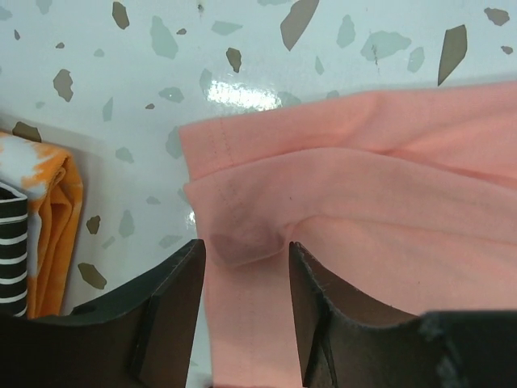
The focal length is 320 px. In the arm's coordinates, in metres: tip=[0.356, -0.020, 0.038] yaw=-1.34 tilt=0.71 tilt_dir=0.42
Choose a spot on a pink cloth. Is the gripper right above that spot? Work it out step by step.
Pink cloth: at (393, 183)
Spot straight below the gripper: (254, 236)
Gap right in the picture ≈ 0.070 m
Gap up in the picture ≈ 0.030 m
Picture right, in the arm's axes = (cos(yaw), sin(yaw)) = (cos(-1.34), sin(-1.34)) = (0.229, -0.973)
Picture up, in the arm's axes = (-sin(yaw), cos(yaw)) = (0.973, 0.229)
Move = gap right × picture right + gap up × picture up = 0.070 × (0.229, -0.973) + 0.030 × (0.973, 0.229) = (0.045, -0.061) m
New position = tip + move = (0.356, -0.020) + (0.045, -0.061) = (0.401, -0.081) m
Distance to move = √(0.045² + (-0.061)²) = 0.076 m
Lined up (within 0.02 m)? 0.076 ≥ 0.02, so no
